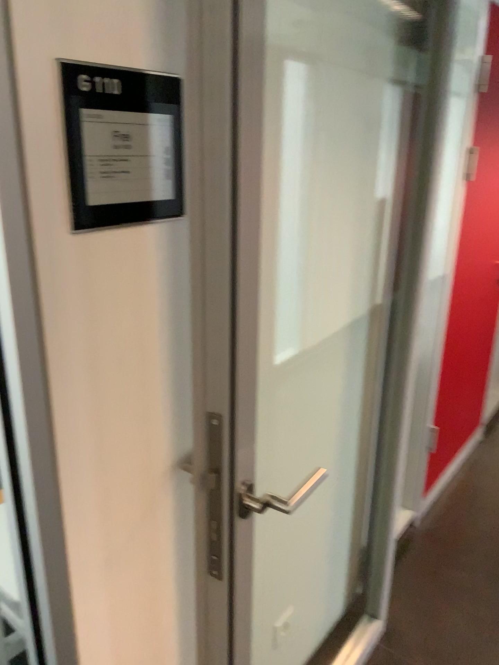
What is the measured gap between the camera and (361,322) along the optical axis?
153 centimetres

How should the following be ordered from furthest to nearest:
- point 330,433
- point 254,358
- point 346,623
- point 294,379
point 346,623, point 330,433, point 294,379, point 254,358

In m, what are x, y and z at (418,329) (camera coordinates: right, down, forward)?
(0.61, 0.02, 1.99)

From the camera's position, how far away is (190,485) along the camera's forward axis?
3.70ft

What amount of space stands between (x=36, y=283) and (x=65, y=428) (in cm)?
22

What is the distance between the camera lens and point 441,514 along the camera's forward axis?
2547 millimetres

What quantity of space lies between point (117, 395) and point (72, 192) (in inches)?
12.6

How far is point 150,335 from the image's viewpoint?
2.99ft

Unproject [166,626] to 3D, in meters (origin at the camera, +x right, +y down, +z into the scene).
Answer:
(-0.16, 0.59, 1.09)

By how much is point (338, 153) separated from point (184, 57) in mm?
515

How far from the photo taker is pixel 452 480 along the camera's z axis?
2.66 metres

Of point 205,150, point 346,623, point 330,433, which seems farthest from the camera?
point 346,623

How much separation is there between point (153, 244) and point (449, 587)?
6.38ft

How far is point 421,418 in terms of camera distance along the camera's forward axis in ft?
7.39

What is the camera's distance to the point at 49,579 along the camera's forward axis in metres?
0.87

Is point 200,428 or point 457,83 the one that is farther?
point 457,83

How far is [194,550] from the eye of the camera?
1.13m

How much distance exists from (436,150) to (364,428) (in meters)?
0.82

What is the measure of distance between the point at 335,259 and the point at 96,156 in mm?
730

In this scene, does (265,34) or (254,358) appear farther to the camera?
(254,358)

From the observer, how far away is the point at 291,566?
1485mm

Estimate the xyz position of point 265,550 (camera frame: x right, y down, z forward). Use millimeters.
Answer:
(41, 555, 1364)

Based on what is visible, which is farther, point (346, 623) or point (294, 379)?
point (346, 623)
